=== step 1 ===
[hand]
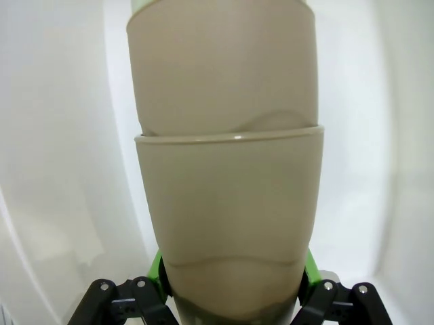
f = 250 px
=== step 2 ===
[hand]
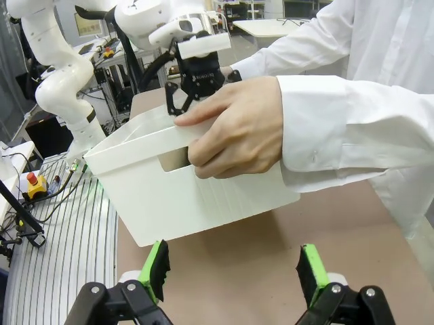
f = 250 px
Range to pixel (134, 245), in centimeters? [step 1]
24.5
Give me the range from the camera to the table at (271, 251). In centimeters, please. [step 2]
43.4
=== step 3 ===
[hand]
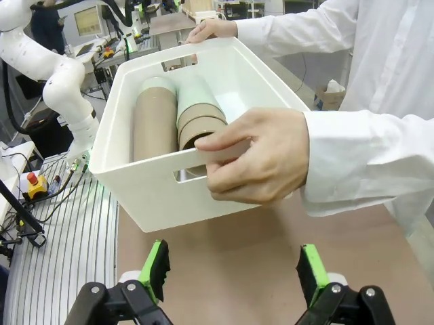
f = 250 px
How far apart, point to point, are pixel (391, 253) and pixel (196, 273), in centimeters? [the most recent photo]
39.2
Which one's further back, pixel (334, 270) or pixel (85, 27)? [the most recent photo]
pixel (85, 27)
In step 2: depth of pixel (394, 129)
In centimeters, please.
21.1
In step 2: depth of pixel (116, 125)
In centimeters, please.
238.9
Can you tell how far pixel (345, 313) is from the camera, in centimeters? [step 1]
8.0
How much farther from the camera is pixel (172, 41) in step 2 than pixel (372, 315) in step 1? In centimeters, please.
30.4
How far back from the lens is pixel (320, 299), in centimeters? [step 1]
8.1
